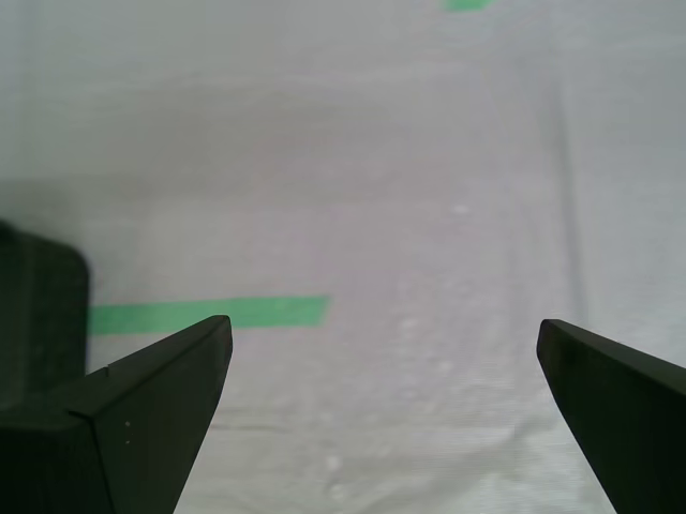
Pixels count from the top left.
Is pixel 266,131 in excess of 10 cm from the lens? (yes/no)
yes
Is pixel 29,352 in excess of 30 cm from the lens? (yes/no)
no
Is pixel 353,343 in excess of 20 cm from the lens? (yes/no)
yes
